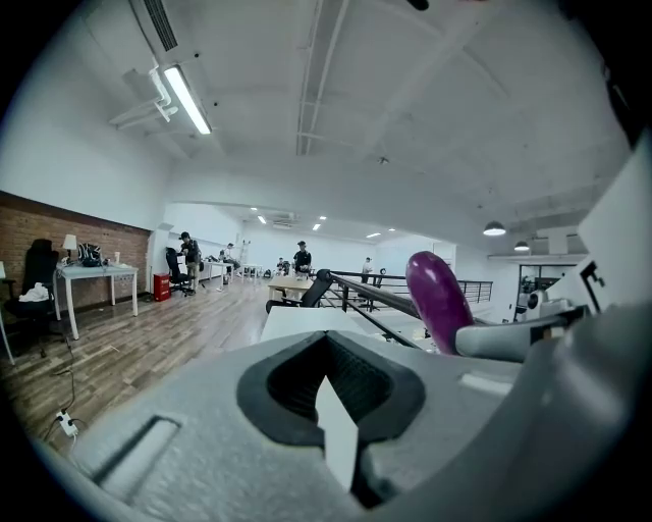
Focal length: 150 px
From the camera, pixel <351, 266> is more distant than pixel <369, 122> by 11.9 feet.
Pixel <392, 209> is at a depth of 11.4 feet.
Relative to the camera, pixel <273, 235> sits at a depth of 18.2 feet.
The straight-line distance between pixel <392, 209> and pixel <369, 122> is 6.6 feet.
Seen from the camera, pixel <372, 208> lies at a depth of 11.1 feet.
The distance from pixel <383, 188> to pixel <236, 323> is 13.8 feet.
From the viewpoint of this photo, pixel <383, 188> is 11.1 feet away.
